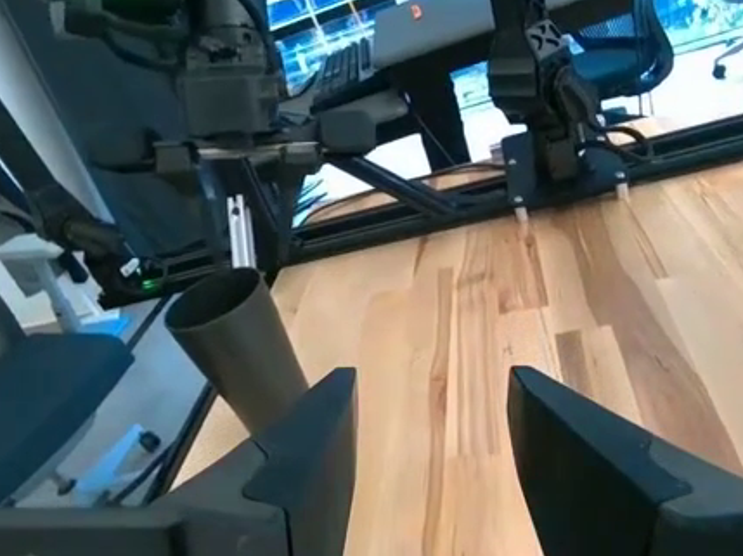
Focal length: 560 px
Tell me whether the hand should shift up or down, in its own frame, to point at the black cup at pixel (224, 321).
Down.
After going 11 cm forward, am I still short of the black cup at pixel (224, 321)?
Yes.
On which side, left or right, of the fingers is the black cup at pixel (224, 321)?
Left.
